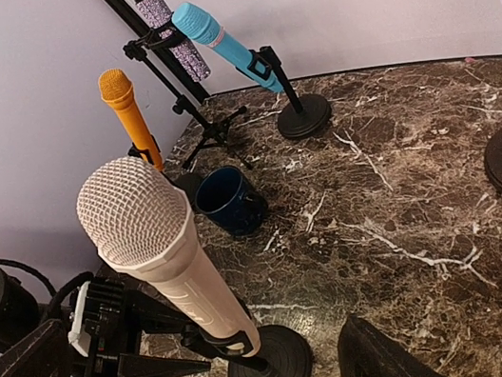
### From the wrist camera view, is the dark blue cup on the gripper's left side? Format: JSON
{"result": false}

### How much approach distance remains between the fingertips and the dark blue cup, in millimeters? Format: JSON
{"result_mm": 414}

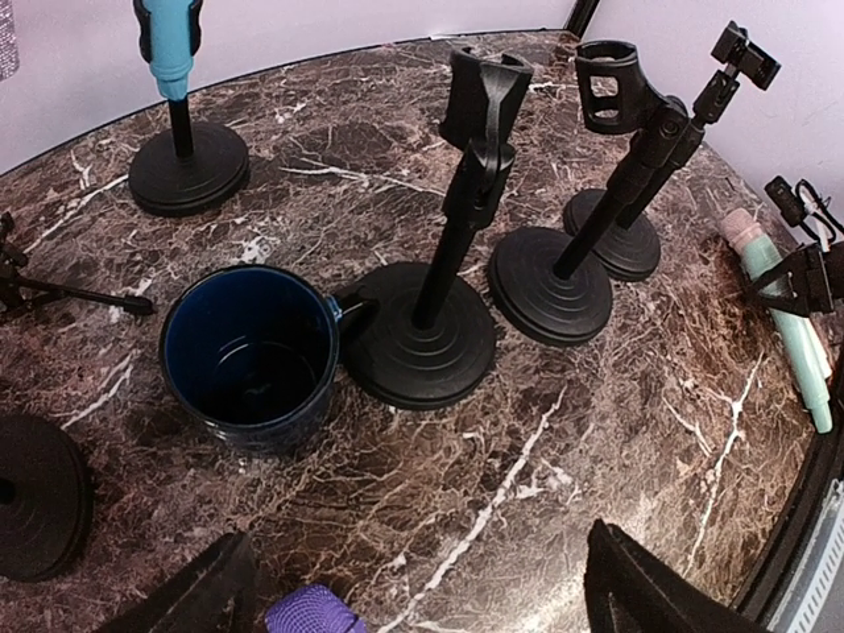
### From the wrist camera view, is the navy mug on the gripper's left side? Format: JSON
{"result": true}

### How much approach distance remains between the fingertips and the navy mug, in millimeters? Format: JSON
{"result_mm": 173}

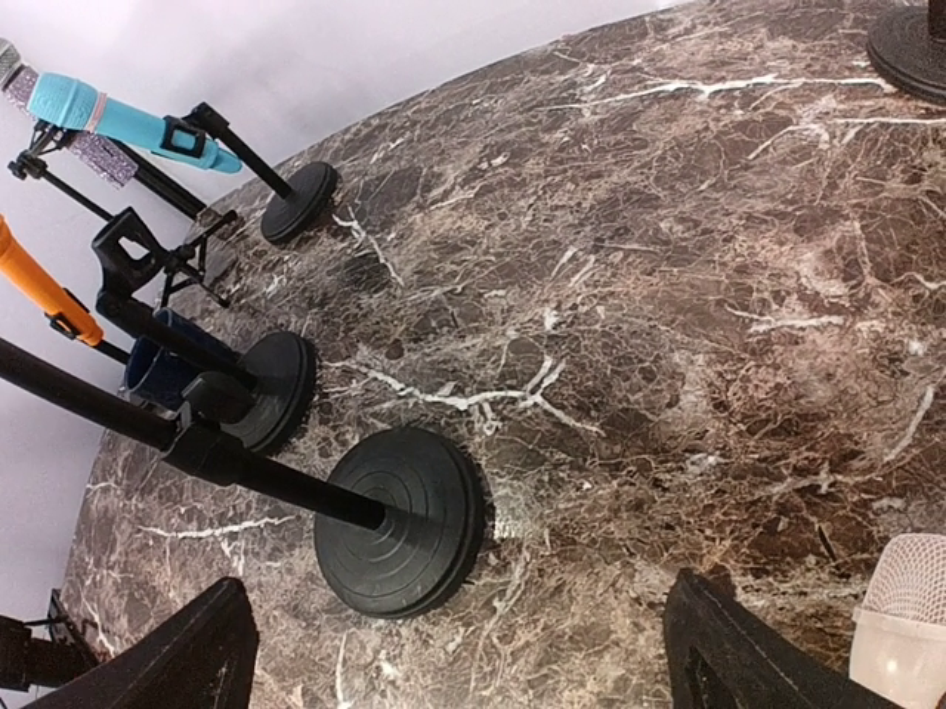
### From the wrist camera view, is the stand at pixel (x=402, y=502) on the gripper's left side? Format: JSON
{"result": true}

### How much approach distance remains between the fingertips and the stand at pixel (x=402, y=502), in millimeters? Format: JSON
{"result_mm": 145}

